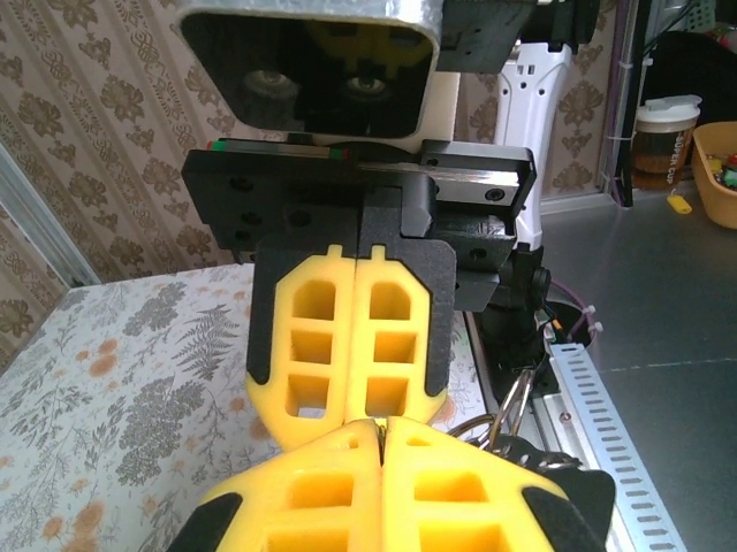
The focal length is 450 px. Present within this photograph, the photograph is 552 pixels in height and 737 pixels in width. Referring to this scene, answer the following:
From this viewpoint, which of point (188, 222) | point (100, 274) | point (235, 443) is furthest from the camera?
point (100, 274)

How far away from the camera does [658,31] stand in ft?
1.996

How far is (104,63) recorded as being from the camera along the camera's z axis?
65.8 cm

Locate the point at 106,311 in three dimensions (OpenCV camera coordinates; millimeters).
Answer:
(-459, 59, 768)

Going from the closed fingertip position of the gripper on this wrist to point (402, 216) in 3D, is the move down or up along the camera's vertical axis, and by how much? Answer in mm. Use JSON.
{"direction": "up", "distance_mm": 51}

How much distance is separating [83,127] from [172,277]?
11.08 inches

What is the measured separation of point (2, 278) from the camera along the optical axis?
29.51 inches

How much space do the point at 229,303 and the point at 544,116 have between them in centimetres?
52.8

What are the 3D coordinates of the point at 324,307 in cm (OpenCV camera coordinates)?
(-1.3, 0.8, 12.3)

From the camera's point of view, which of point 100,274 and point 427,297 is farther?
point 100,274

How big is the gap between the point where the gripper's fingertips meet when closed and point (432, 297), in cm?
3.9

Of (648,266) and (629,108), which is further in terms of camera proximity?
(629,108)

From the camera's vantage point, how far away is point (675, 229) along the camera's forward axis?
2.199ft

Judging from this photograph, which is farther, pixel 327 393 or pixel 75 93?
pixel 75 93

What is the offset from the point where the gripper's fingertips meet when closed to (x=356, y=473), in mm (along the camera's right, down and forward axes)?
(-4, -4, -24)

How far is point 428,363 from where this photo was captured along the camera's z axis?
4.39 inches

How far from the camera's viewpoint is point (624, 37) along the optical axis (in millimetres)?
621

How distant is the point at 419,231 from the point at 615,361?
489mm

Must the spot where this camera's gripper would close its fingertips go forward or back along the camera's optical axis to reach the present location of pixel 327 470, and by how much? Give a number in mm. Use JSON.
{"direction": "back", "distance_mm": 23}

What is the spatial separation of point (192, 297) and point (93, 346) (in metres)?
0.164

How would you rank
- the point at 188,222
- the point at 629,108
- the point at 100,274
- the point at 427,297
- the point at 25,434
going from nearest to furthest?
1. the point at 427,297
2. the point at 25,434
3. the point at 629,108
4. the point at 188,222
5. the point at 100,274

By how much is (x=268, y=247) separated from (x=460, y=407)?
43.5 cm

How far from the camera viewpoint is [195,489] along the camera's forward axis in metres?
0.481

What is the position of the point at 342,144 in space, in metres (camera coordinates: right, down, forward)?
(-0.009, -0.041, 0.138)

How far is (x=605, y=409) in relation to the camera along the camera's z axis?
0.470 m

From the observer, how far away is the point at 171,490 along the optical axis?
48.5 cm

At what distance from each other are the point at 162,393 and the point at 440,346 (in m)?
0.585
